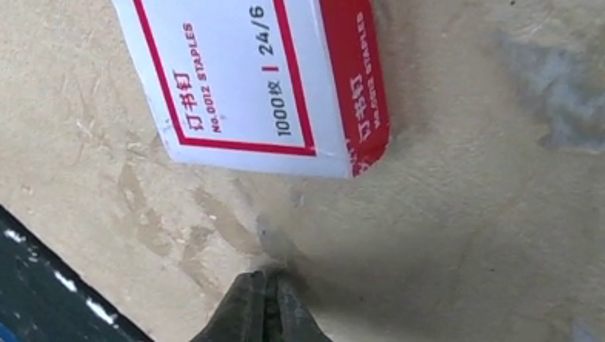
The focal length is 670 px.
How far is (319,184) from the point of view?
12.6 cm

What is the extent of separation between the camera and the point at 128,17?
0.106m

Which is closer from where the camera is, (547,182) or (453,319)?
(547,182)

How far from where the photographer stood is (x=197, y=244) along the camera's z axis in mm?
156

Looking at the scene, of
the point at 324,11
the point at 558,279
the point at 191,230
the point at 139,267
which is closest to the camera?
the point at 324,11

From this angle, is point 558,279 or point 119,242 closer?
point 558,279

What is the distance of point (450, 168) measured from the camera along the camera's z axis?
111 mm

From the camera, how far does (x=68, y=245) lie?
0.611 feet

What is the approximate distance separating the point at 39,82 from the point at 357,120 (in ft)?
0.282

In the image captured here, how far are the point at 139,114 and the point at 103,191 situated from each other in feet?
0.103

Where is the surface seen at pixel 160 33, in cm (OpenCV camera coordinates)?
(-2.2, -2.1, 10.4)

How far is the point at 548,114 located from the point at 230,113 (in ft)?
0.155

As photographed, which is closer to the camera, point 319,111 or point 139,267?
point 319,111

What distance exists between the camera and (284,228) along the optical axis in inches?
5.44

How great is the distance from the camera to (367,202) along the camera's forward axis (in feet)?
0.404

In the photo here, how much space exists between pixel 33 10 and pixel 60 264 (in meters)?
0.083

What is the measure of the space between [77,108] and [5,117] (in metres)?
0.029

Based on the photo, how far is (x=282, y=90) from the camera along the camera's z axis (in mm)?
98

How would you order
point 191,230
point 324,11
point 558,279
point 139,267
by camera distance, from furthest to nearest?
point 139,267 → point 191,230 → point 558,279 → point 324,11

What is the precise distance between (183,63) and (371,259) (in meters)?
0.053

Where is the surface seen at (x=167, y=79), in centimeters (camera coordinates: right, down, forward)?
(-2.2, -1.5, 10.9)

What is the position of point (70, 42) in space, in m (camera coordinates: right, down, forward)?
(-0.049, -0.027, 0.138)

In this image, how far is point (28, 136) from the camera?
16.5 cm
